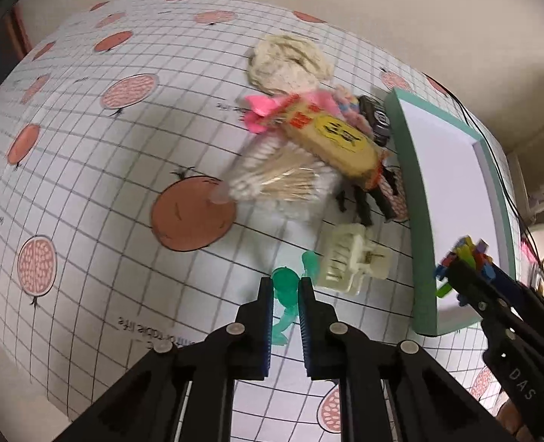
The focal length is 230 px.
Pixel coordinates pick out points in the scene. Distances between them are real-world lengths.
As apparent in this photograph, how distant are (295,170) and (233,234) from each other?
0.067 meters

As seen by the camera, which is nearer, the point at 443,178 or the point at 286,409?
the point at 286,409

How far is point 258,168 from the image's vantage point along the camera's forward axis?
0.547 ft

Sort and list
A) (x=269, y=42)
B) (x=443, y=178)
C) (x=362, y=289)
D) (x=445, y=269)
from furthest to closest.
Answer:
(x=443, y=178), (x=269, y=42), (x=362, y=289), (x=445, y=269)

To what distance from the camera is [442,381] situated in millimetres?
44

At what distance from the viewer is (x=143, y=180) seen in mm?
176

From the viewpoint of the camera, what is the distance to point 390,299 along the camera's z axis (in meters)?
0.183

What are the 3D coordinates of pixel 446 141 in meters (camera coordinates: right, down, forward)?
(0.265, -0.125, 0.266)

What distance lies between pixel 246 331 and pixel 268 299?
0.074ft

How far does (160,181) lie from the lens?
0.586ft

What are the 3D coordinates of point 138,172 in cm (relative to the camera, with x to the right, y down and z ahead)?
(-11.8, -4.3, 17.7)

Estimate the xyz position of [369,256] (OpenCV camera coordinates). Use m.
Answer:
(0.063, 0.023, 0.142)

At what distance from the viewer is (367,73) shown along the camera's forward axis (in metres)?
0.277

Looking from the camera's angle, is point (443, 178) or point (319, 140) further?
point (443, 178)

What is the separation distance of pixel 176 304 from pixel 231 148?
13.7 centimetres

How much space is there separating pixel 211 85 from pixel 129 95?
0.318 ft

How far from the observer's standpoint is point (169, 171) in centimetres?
18.2

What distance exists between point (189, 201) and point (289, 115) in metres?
0.101

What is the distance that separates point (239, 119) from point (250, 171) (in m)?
0.077

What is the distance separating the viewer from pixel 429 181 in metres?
0.231

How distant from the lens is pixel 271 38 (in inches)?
7.91

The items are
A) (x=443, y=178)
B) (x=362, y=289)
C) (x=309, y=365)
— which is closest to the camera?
(x=309, y=365)

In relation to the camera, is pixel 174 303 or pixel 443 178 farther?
pixel 443 178
